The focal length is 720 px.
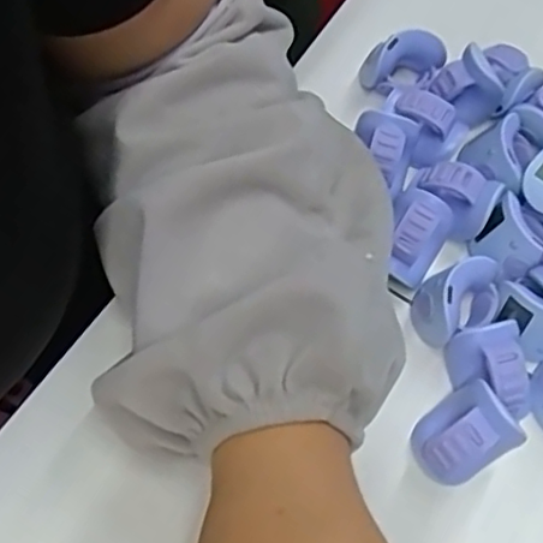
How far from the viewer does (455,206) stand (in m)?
0.32

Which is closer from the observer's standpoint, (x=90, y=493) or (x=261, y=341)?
(x=261, y=341)

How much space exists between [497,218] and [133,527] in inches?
7.75

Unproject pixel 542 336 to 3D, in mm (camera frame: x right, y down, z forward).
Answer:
(115, 28, 304)

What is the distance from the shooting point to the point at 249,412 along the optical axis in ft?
0.73

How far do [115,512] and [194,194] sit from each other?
0.400ft

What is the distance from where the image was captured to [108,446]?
28.1 centimetres

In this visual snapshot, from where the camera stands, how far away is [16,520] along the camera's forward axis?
27.3 cm

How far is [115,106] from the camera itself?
0.905ft

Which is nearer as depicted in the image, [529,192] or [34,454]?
[34,454]

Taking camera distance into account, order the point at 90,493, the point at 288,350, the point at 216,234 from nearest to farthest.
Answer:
the point at 288,350, the point at 216,234, the point at 90,493

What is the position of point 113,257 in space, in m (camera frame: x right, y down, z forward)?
(-0.061, -0.006, 0.285)

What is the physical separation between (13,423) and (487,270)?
200 millimetres

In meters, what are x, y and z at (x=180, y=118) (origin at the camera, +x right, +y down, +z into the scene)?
(-0.034, -0.057, 0.271)

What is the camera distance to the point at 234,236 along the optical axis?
0.823 ft

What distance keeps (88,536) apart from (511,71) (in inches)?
10.96

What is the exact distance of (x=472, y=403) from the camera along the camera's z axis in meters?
0.28

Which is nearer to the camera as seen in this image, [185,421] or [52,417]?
[185,421]

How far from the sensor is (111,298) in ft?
0.96

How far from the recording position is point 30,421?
0.28 metres

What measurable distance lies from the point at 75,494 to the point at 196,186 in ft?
0.41

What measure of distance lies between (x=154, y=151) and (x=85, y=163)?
1.78 inches

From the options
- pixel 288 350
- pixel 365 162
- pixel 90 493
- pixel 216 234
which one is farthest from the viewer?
pixel 365 162
